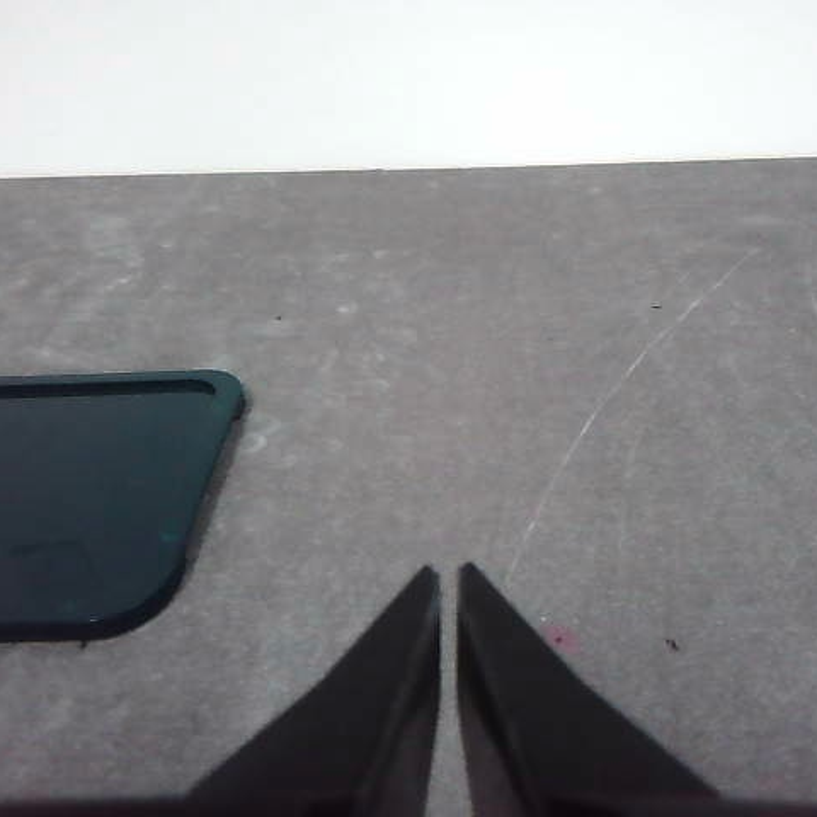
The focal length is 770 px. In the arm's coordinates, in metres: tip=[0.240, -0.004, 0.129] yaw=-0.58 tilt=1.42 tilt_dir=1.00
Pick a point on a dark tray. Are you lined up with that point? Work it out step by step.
Dark tray: at (39, 504)
Where the gripper would land if lowered straight down: below the picture
Offset right in the picture ≈ -0.171 m
Offset up in the picture ≈ 0.158 m
Picture right, in the arm's axes = (cos(yaw), sin(yaw)) = (cos(-0.58), sin(-0.58)) = (0.836, -0.548)
Picture up, in the arm's axes = (-sin(yaw), cos(yaw)) = (0.548, 0.836)
Move = offset right × picture right + offset up × picture up = -0.171 × (0.836, -0.548) + 0.158 × (0.548, 0.836) = (-0.056, 0.226) m
Target = tip + move = (0.240, -0.004) + (-0.056, 0.226) = (0.184, 0.222) m
Length of the move = √((-0.056)² + 0.226²) = 0.233 m
Lined up (within 0.02 m)? 0.233 ≥ 0.02, so no
